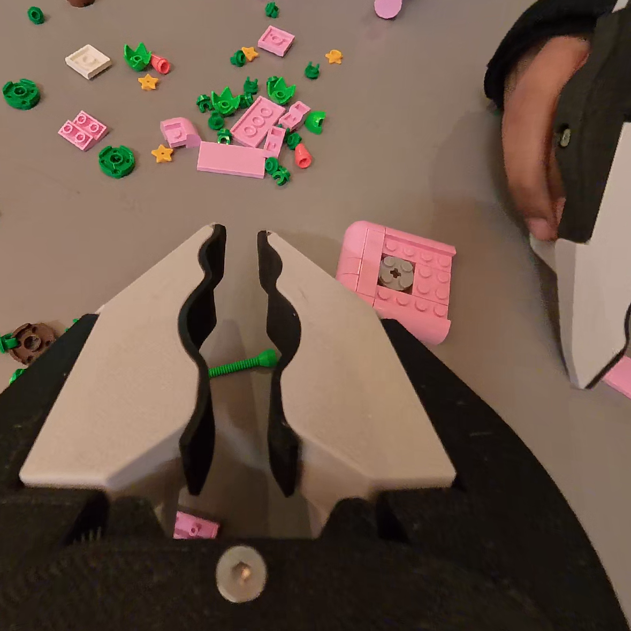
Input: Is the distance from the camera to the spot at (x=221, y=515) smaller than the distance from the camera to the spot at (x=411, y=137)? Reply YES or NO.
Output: YES
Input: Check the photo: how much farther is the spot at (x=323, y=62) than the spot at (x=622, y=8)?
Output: 9.3 cm
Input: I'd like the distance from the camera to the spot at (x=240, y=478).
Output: 15.5 cm
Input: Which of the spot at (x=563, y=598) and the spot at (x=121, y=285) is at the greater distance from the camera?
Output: the spot at (x=121, y=285)
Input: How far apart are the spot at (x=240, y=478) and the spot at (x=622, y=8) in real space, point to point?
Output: 19.8 cm
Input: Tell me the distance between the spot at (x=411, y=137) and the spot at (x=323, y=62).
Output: 6.8 cm
